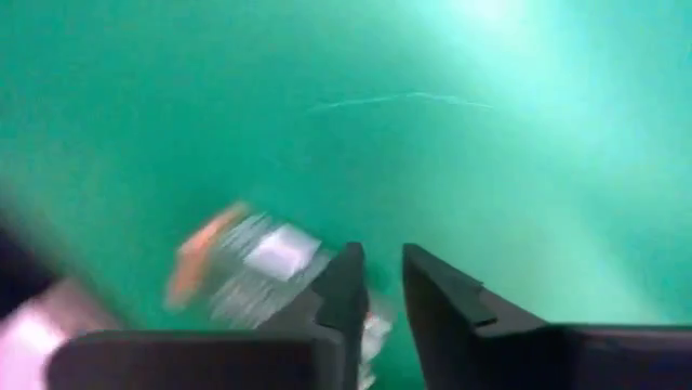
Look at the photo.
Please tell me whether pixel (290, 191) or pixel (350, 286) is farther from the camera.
Pixel (290, 191).

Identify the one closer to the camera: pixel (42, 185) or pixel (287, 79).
Pixel (287, 79).

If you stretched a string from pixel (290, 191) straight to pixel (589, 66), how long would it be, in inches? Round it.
Approx. 6 inches.

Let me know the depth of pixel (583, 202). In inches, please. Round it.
Approx. 7 inches.

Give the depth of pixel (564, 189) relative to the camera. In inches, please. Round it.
Approx. 7 inches.

